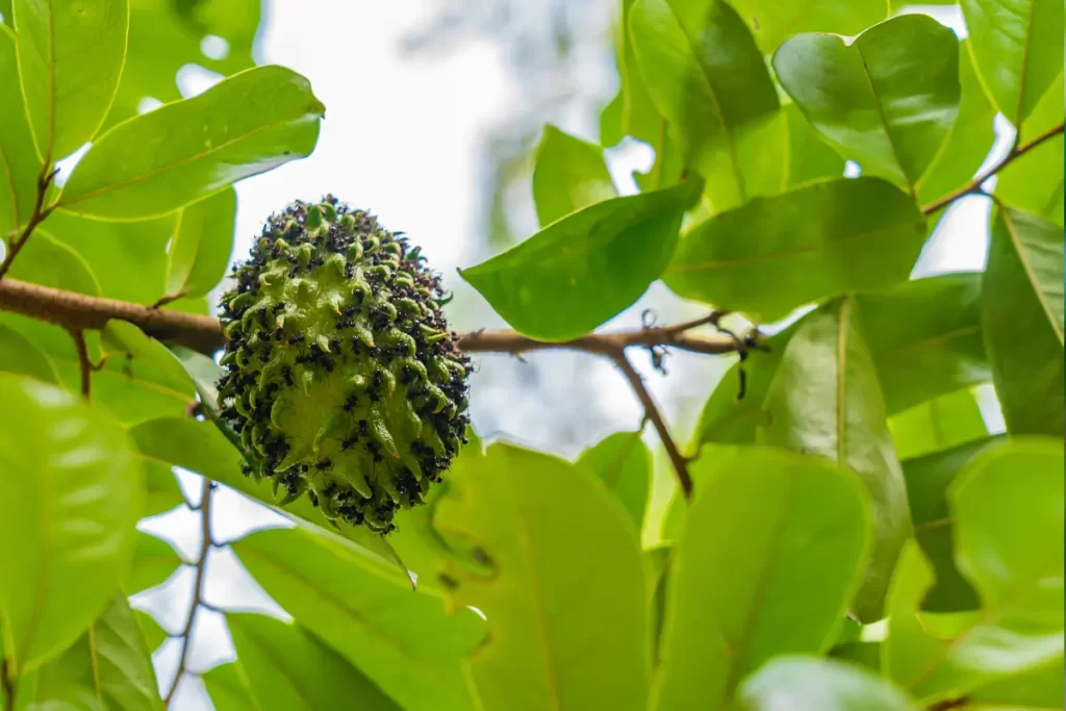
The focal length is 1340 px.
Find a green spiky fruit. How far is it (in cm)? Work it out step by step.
Position in the image: (344, 365)
Opposite edges: (302, 203), (382, 529)
Size in the image = sqrt((382 - 302)**2 + (529 - 203)**2) = 336 px
Real size ~ 10.4 cm
Distance from the camera = focal length * real size / size in the image = 1340 * 10.4 / 336 = 41.5 cm
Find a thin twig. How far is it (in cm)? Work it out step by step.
Position in the image: (657, 423)
Opposite edges: (619, 352), (691, 496)
Size in the image = sqrt((691 - 619)**2 + (496 - 352)**2) = 161 px
Real size ~ 5.6 cm
Distance from the camera = focal length * real size / size in the image = 1340 * 5.6 / 161 = 46.6 cm
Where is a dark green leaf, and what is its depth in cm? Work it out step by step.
Position in the image: (843, 429)
Opposite edges: (811, 313), (879, 617)
Size in the image = sqrt((879 - 811)**2 + (617 - 313)**2) = 312 px
Real size ~ 9.5 cm
Distance from the camera = focal length * real size / size in the image = 1340 * 9.5 / 312 = 40.8 cm
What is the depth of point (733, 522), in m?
0.31
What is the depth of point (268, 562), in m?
0.47
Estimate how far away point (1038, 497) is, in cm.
29.0
